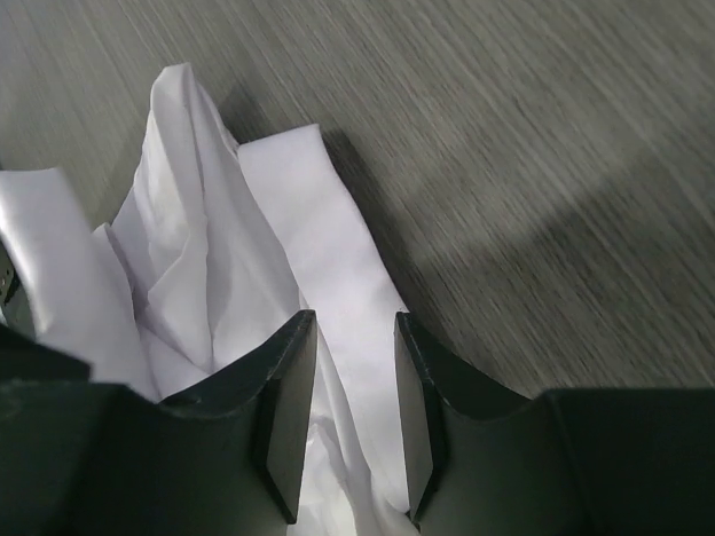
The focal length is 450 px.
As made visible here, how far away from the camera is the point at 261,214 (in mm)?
206

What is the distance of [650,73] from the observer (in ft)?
0.423

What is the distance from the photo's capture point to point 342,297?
0.187 meters

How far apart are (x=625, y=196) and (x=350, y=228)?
97 millimetres

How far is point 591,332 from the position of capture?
0.486ft

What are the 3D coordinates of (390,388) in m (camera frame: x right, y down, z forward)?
(0.013, 0.049, 0.181)

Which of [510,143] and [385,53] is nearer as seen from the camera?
[510,143]

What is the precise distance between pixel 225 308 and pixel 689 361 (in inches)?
7.11

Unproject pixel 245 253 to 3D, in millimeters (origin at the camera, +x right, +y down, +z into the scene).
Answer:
(-51, -7, 206)

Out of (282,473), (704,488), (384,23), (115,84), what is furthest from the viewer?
(115,84)

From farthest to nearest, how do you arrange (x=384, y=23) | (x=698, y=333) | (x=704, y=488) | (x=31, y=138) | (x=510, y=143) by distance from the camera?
1. (x=31, y=138)
2. (x=384, y=23)
3. (x=510, y=143)
4. (x=698, y=333)
5. (x=704, y=488)

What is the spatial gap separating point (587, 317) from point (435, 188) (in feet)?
0.233

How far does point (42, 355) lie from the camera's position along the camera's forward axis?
7.41 inches

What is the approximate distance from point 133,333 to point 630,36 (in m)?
0.231

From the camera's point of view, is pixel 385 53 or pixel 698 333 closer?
pixel 698 333

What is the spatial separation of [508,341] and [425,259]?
4.5cm

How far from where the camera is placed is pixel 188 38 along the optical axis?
0.812 feet

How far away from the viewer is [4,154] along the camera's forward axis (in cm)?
43.9

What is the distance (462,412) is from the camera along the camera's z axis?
64 mm

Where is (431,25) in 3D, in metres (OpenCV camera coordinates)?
(0.027, -0.090, 0.165)

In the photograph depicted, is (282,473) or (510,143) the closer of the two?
(282,473)

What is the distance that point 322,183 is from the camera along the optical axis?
0.188 meters

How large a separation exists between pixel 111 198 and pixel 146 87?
0.297 feet
